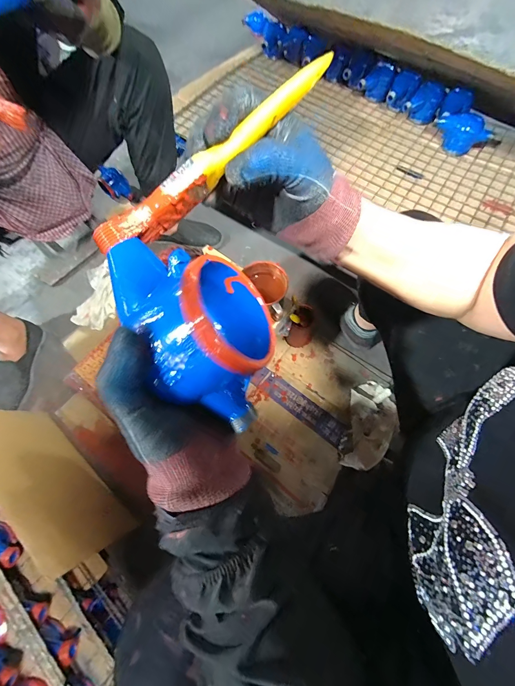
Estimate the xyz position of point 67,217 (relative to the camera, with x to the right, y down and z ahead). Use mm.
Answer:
(-498, -329, 770)

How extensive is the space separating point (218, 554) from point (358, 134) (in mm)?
1162

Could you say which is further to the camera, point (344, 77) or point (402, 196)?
point (344, 77)

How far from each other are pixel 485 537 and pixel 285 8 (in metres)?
1.256

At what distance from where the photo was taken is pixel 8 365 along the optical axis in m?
0.775

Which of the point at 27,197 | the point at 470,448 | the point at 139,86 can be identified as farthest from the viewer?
the point at 27,197

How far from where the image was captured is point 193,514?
0.619 ft

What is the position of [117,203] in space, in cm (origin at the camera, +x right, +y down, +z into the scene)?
(-54.2, -54.0, 113.7)

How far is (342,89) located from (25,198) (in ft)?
3.458

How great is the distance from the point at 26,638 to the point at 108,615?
0.204 meters

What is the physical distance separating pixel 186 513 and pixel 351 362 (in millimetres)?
695

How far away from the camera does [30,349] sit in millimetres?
817

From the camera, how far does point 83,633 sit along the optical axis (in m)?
0.444

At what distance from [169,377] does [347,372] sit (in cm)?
69.4

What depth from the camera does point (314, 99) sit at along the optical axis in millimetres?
1009

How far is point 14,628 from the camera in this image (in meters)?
0.368

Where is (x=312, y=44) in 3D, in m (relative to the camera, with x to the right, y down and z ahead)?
(0.199, -1.076, 1.059)

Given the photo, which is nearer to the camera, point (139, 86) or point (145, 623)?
point (145, 623)

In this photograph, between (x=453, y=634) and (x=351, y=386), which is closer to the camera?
(x=453, y=634)

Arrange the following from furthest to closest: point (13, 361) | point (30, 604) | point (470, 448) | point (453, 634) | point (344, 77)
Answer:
point (344, 77)
point (13, 361)
point (30, 604)
point (470, 448)
point (453, 634)

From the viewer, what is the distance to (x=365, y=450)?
685 millimetres

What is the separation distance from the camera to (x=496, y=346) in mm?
354

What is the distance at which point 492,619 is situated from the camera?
152mm
